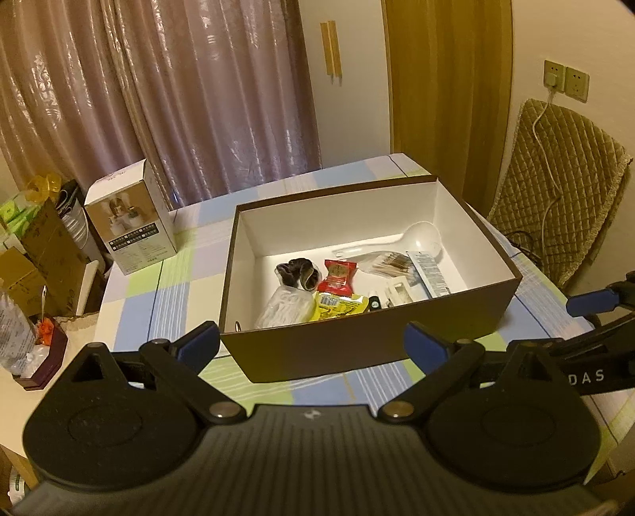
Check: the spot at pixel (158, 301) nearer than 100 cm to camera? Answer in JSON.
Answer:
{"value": true}
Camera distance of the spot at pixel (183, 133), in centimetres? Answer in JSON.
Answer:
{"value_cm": 133.0}
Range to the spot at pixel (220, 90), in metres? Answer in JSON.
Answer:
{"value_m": 1.253}
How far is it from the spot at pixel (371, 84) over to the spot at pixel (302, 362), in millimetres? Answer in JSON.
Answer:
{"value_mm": 765}
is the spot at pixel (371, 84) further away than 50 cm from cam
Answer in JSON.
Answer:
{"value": true}
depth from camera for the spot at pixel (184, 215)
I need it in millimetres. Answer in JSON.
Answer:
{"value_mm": 686}
